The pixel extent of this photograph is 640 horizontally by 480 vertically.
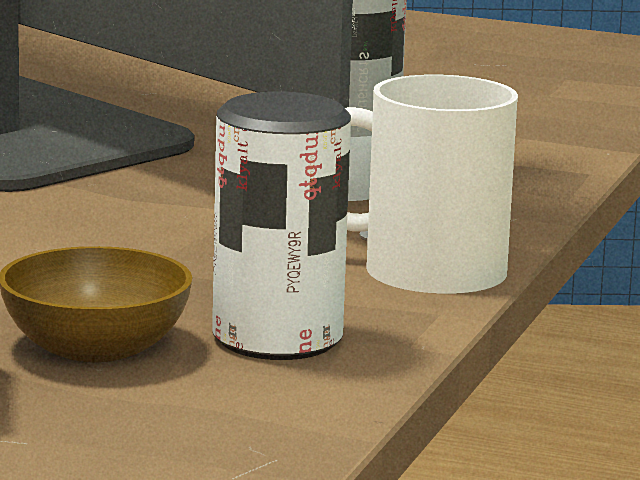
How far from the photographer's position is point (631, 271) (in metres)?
3.947

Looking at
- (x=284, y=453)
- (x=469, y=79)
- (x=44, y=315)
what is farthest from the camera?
(x=469, y=79)

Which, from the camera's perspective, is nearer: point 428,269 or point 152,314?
point 152,314

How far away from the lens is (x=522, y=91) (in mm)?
1713

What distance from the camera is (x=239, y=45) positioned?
1.376 metres

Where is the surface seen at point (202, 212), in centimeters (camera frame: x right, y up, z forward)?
(-6.9, 1.6, 141.6)

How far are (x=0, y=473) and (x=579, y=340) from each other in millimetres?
2806

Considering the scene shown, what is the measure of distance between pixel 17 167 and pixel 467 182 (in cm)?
31.9

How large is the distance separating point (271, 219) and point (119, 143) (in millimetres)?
370

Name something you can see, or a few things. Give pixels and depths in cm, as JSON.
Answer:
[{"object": "bowl", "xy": [95, 287], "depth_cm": 122.8}, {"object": "mug", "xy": [439, 182], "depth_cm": 127.3}]

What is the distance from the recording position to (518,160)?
154.3 centimetres

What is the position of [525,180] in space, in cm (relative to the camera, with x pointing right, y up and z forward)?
(12.8, 3.7, 150.0)

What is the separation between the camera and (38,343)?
1170 millimetres

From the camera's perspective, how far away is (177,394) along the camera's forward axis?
114.1 cm

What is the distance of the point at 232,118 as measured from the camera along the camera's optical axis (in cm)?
116.1

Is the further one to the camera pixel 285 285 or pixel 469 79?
pixel 469 79

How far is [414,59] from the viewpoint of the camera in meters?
1.793

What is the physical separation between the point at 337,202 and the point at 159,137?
14.79 inches
